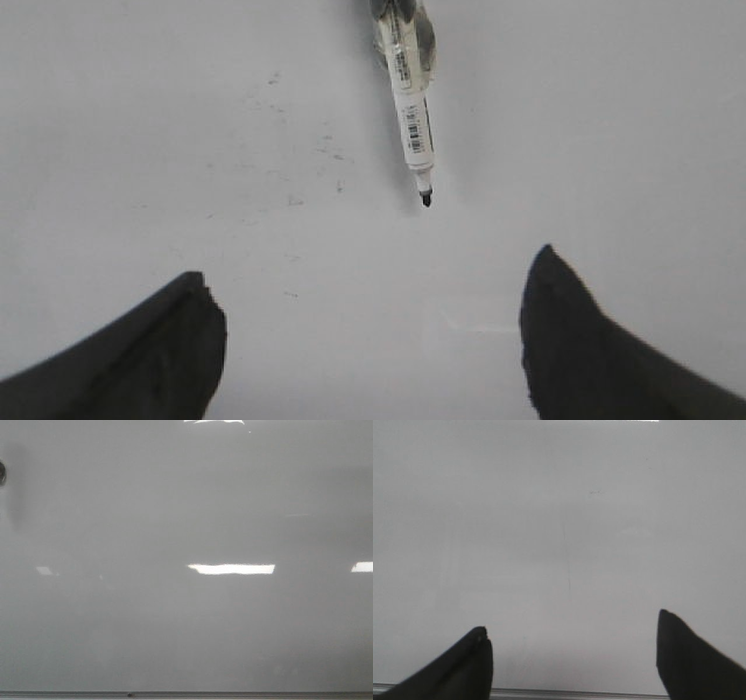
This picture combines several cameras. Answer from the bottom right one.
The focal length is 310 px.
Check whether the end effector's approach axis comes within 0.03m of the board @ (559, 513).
yes
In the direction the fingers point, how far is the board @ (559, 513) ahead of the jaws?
The remaining forward travel before the fingers are even with the board @ (559, 513) is 0.190m.
